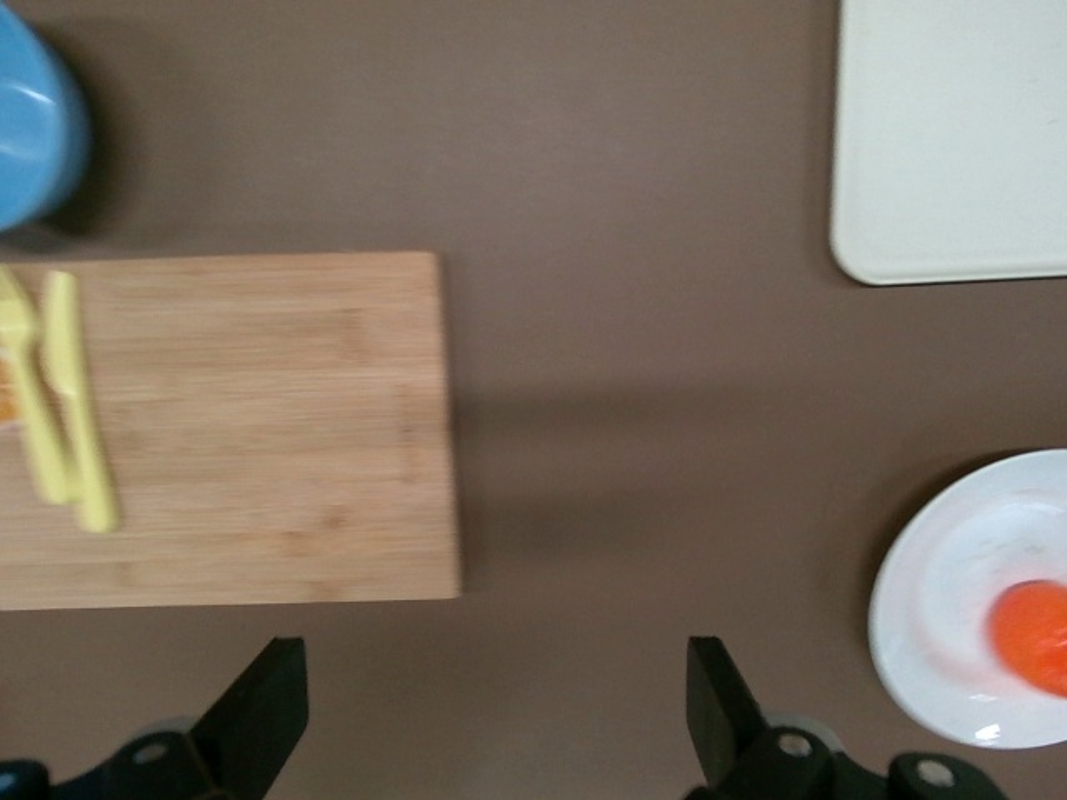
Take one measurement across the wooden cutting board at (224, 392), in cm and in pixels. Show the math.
Real size ≈ 23.5 cm
Opposite edges: (222, 256), (229, 601)
Apparent size = √((229 - 222)² + (601 - 256)²) = 345 px
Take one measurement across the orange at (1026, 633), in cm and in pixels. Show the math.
Real size ≈ 6.6 cm
Opposite edges: (1026, 582), (1026, 680)
Apparent size = 680 - 582 = 98 px
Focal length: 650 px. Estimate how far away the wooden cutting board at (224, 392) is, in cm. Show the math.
Distance = focal length × real size / apparent size = 650 × 23.5 / 345 = 44.3 cm
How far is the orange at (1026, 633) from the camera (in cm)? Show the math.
Distance = focal length × real size / apparent size = 650 × 6.6 / 98 = 43.8 cm
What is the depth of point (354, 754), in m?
0.49
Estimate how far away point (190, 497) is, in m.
0.43
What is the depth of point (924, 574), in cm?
45.5
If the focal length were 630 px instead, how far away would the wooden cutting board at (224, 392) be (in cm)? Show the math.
Distance = focal length × real size / apparent size = 630 × 23.5 / 345 = 42.9 cm
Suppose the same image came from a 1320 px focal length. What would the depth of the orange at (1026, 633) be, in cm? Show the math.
Distance = focal length × real size / apparent size = 1320 × 6.6 / 98 = 88.9 cm
